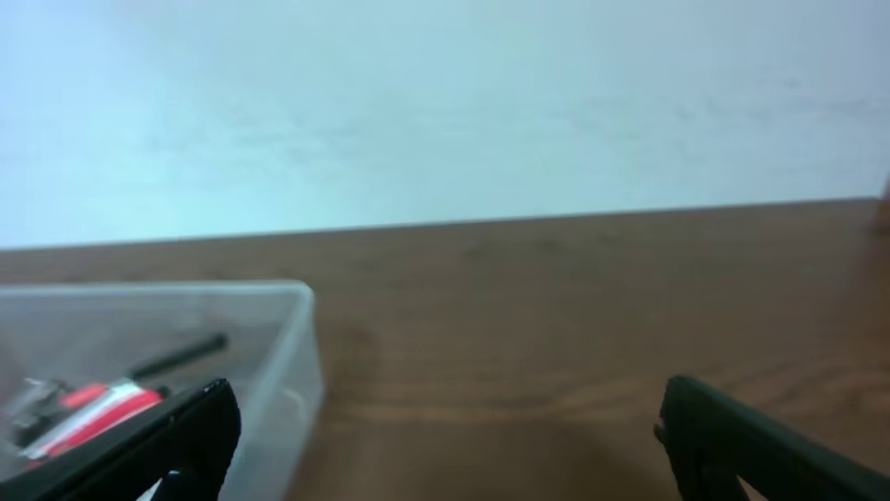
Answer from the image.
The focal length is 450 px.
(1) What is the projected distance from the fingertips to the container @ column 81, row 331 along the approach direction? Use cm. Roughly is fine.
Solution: 26
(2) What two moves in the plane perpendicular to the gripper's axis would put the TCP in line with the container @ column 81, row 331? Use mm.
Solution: left: 323, down: 162
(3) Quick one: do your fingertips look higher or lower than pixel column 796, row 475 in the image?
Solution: higher
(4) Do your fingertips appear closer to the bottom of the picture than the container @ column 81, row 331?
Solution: yes
